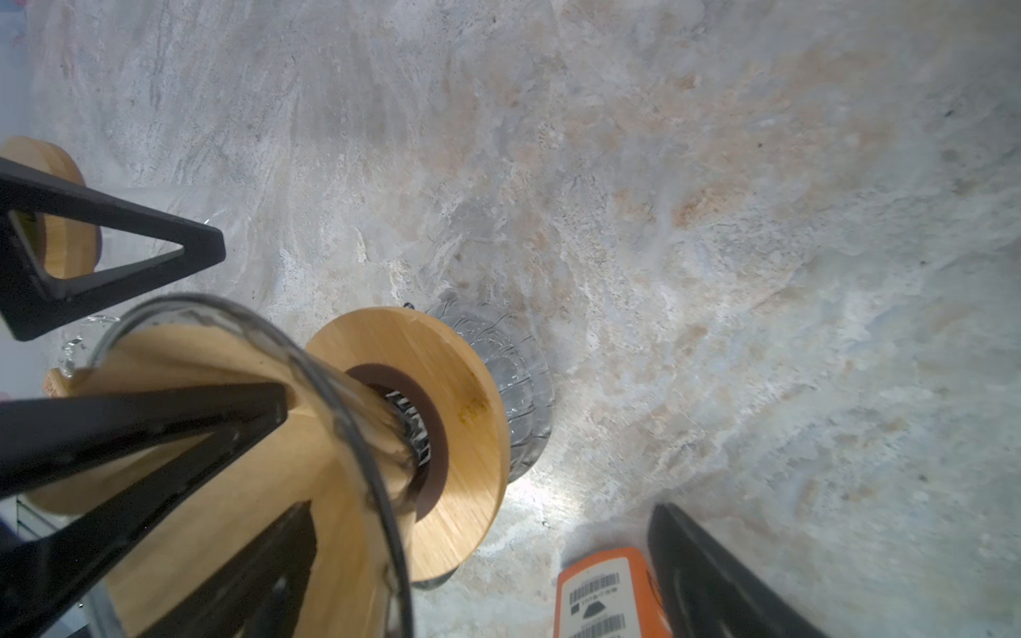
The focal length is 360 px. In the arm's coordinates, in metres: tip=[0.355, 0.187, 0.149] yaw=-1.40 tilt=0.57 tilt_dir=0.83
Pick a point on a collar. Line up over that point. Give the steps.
Collar: at (442, 359)
Spot straight below the gripper: (511, 473)
Error right in the image: about -0.025 m
Error up in the image: about 0.036 m
Image right, in the arm's axes = (cos(yaw), sin(yaw)) = (cos(-1.40), sin(-1.40)) = (0.170, -0.985)
Image up, in the arm's axes = (-sin(yaw), cos(yaw)) = (0.985, 0.170)
Move = error right * image right + error up * image up = -0.025 * (0.170, -0.985) + 0.036 * (0.985, 0.170) = (0.031, 0.031) m
Target = tip + move = (0.355, 0.187) + (0.031, 0.031) = (0.386, 0.218) m
Distance to move = sqrt(0.031^2 + 0.031^2) = 0.044 m
Lined up to begin with (within 0.02 m)? 0.044 >= 0.02, so no
